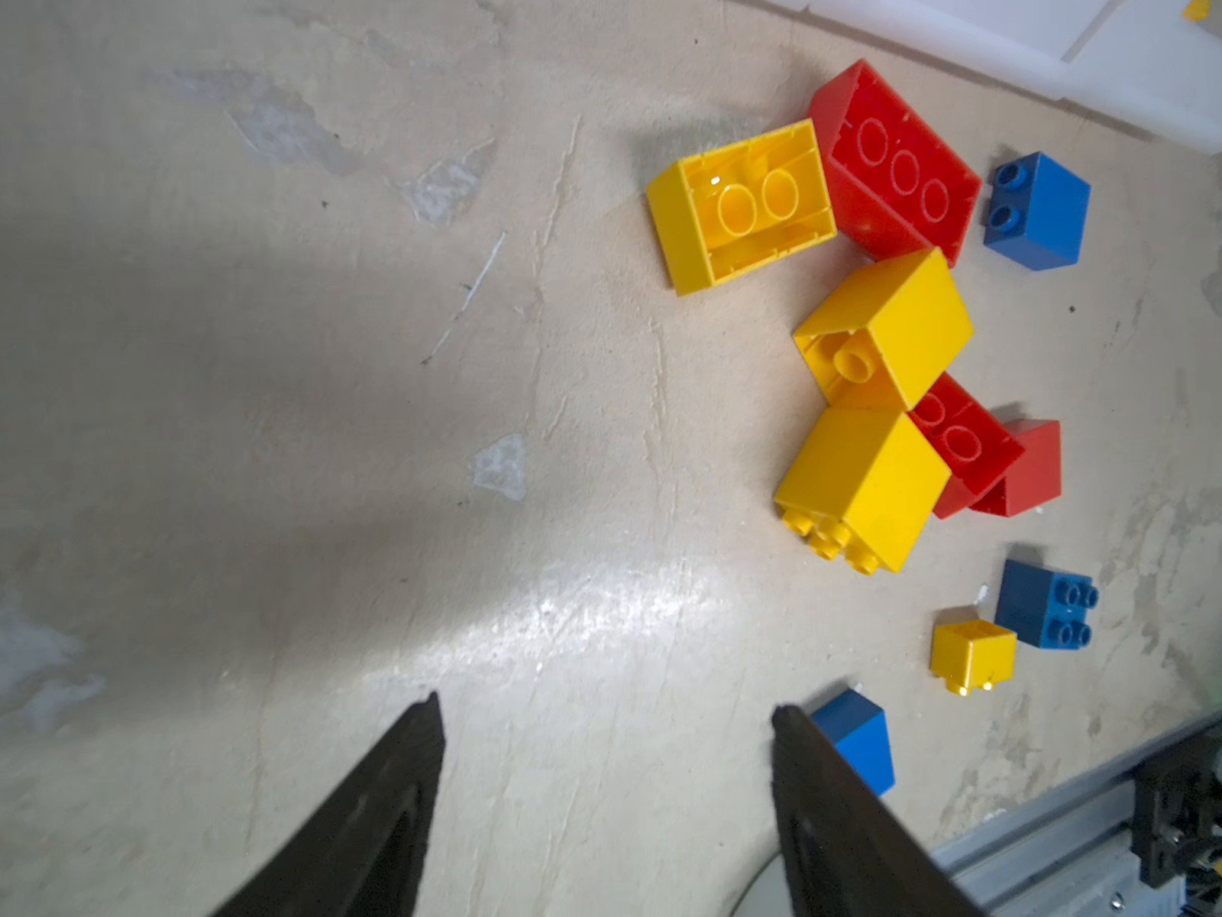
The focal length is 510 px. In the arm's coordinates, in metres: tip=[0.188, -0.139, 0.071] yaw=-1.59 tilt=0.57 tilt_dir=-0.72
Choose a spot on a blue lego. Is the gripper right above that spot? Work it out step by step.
Blue lego: at (856, 738)
Spot straight below the gripper: (524, 623)
Error right in the picture ≈ 0.119 m
Error up in the picture ≈ -0.054 m
Picture right, in the arm's axes = (cos(yaw), sin(yaw)) = (cos(-1.59), sin(-1.59)) = (-0.019, -1.000)
Picture up, in the arm's axes = (-sin(yaw), cos(yaw)) = (1.000, -0.019)
Move = error right · picture right + error up · picture up = 0.119 · (-0.019, -1.000) + (-0.054) · (1.000, -0.019) = (-0.056, -0.118) m
Goal = tip + move = (0.188, -0.139) + (-0.056, -0.118) = (0.132, -0.257) m
Length of the move = √((-0.056)² + (-0.118)²) = 0.131 m
Lined up (within 0.02 m)? 0.131 ≥ 0.02, so no
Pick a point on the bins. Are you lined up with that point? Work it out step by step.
Bins: at (1123, 62)
Spot straight below the gripper: (524, 623)
Error right in the picture ≈ 0.198 m
Error up in the picture ≈ 0.169 m
Picture right, in the arm's axes = (cos(yaw), sin(yaw)) = (cos(-1.59), sin(-1.59)) = (-0.019, -1.000)
Picture up, in the arm's axes = (-sin(yaw), cos(yaw)) = (1.000, -0.019)
Move = error right · picture right + error up · picture up = 0.198 · (-0.019, -1.000) + 0.169 · (1.000, -0.019) = (0.165, -0.201) m
Goal = tip + move = (0.188, -0.139) + (0.165, -0.201) = (0.353, -0.340) m
Length of the move = √(0.165² + (-0.201)²) = 0.260 m
Lined up (within 0.02 m)? 0.260 ≥ 0.02, so no
